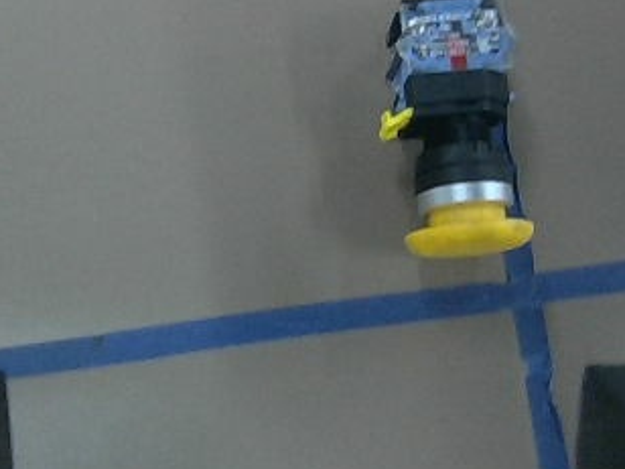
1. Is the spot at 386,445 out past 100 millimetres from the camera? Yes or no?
Yes
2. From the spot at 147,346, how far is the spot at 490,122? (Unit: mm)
Approximately 129 millimetres
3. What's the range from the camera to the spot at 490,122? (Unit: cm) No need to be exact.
Approximately 30 centimetres
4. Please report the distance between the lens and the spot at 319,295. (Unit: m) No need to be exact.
Approximately 0.31 metres
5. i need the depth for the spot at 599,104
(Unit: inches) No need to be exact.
Approximately 13 inches
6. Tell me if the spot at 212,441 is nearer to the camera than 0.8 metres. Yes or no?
Yes
